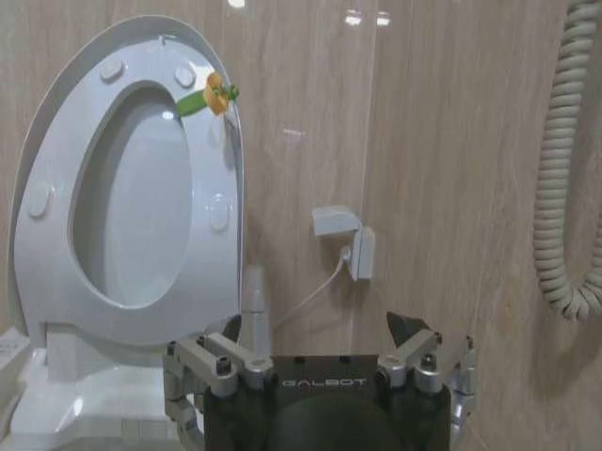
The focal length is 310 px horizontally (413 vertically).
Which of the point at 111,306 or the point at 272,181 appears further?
the point at 272,181

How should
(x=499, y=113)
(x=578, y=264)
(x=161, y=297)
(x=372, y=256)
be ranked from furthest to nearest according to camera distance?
1. (x=372, y=256)
2. (x=161, y=297)
3. (x=499, y=113)
4. (x=578, y=264)

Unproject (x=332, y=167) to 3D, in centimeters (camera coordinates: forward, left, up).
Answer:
(82.1, -7.6, 13.5)

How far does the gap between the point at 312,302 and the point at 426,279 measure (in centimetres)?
41.3

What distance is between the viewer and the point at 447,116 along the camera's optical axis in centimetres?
44.6

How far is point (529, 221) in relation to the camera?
0.931ft

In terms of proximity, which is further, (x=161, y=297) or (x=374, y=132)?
(x=374, y=132)

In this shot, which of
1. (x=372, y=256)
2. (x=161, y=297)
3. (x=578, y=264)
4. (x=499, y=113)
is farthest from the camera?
(x=372, y=256)

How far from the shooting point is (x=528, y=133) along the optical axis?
0.29m

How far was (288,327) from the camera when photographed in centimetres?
85.6

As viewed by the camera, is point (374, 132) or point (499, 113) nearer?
point (499, 113)

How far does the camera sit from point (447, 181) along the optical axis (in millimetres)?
433

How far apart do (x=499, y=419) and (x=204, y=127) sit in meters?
0.52

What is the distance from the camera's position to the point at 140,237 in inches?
22.27

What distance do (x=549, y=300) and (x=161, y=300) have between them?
49.6 cm

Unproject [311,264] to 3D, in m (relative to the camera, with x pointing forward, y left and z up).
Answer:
(0.838, -0.021, -0.061)

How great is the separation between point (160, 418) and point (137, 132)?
0.39m

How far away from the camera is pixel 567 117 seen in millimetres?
237

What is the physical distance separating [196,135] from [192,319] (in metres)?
0.24

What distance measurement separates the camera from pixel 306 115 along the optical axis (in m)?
0.81

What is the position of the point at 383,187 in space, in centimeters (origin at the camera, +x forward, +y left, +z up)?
(71.0, -18.4, 8.3)

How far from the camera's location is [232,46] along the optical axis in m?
0.80

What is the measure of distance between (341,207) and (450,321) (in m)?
0.43
